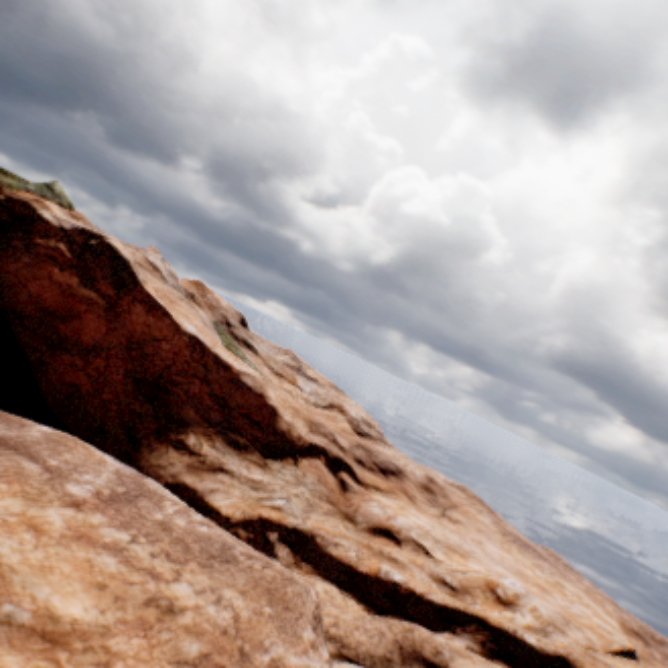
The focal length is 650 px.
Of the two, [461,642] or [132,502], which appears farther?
[461,642]

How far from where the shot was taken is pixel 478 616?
94.8 ft

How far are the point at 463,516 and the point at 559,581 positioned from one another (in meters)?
7.17

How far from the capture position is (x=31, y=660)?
41.3 ft

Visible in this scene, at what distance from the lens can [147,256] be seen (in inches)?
1841

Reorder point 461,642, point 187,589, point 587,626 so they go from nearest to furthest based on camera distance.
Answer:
point 187,589 → point 461,642 → point 587,626

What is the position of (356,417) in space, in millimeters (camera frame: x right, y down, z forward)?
(1573, 7343, 56124)

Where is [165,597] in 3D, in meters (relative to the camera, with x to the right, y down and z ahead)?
(-4.46, 6.96, 16.27)

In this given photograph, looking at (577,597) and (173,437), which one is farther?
(577,597)

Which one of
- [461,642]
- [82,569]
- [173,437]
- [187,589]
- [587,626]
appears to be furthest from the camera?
[587,626]

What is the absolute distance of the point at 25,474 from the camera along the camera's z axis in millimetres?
18340

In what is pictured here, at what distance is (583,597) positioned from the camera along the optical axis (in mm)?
43770

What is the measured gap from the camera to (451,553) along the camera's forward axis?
37195 millimetres

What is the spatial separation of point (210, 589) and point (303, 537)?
13.2 m

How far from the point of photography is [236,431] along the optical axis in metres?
36.5

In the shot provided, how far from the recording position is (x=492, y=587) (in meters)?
32.5

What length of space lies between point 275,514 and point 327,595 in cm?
484

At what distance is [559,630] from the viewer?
30748mm

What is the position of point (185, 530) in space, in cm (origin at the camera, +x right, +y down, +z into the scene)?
(-466, 616, 1944)

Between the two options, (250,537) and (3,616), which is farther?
(250,537)

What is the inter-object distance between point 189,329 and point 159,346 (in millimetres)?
1992

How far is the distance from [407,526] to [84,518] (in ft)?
77.0

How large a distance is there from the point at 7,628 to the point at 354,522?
82.0ft
